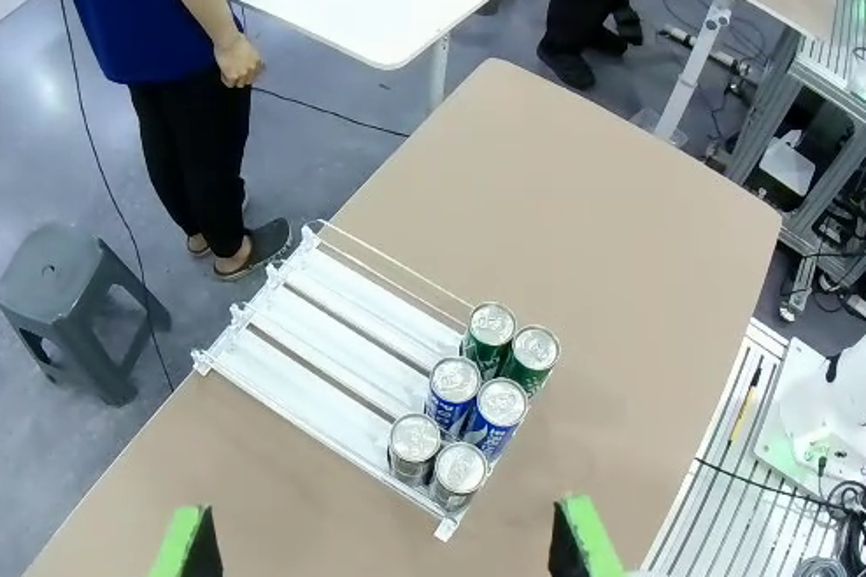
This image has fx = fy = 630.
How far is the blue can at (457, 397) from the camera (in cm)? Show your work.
Actual size ≈ 4.6 cm
Opposite edges: (430, 389), (473, 402)
Apparent size = √((473 − 430)² + (402 − 389)²) = 45 px
Distance = focal length × actual size / apparent size = 630 × 4.6 / 45 = 64.4 cm
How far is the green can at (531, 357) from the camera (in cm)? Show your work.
Actual size ≈ 4.8 cm
Opposite edges: (512, 344), (550, 370)
Apparent size = √((550 − 512)² + (370 − 344)²) = 46 px
Distance = focal length × actual size / apparent size = 630 × 4.8 / 46 = 65.7 cm
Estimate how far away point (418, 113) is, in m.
2.175
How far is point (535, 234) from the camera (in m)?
0.884
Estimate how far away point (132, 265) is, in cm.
190.4
